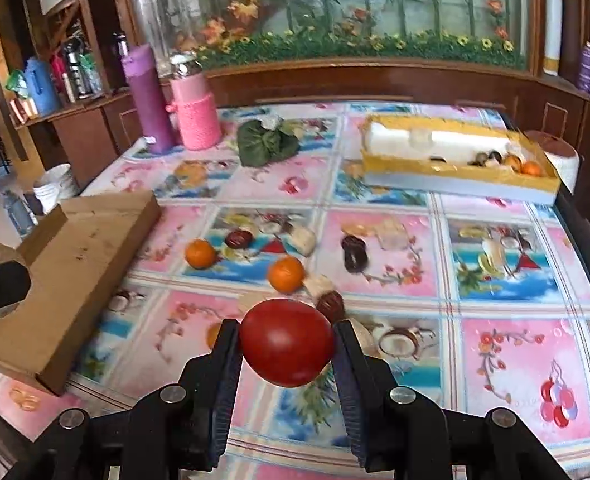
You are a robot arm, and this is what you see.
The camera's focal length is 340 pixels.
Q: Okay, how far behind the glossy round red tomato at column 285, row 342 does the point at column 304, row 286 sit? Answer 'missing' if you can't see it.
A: 0.234 m.
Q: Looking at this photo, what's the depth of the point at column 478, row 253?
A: 0.344 m.
